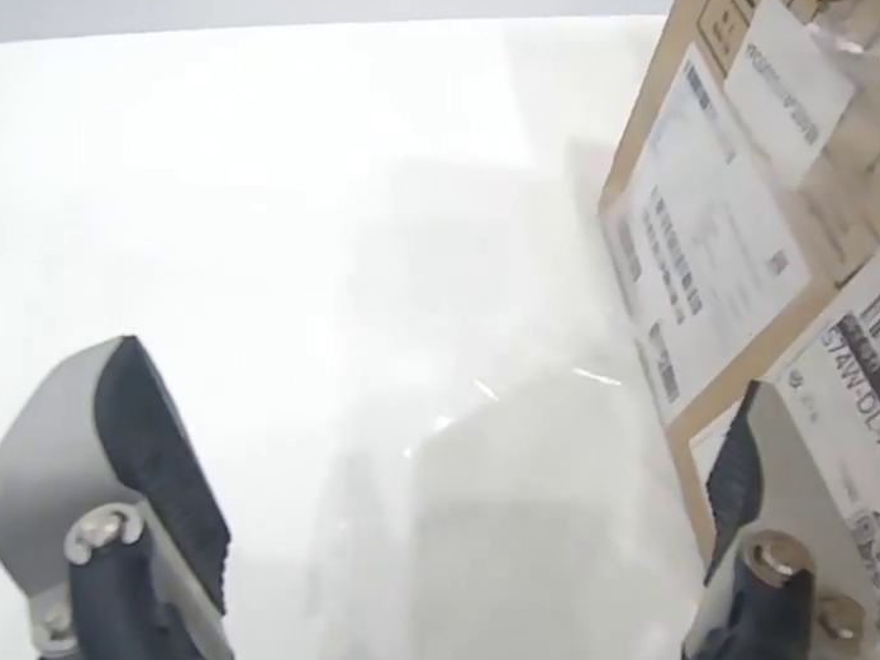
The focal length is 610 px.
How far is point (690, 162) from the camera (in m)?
0.208
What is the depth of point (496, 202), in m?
0.288
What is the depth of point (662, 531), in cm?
21.4
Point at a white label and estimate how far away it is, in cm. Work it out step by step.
Position in the image: (790, 93)
Opposite edges: (743, 121), (825, 52)
Size in the image = √((825 - 743)² + (121 - 52)²) = 107 px
True size ≈ 3.0 cm
Distance = focal length × true size / size in the image = 610 × 3.0 / 107 = 17.1 cm
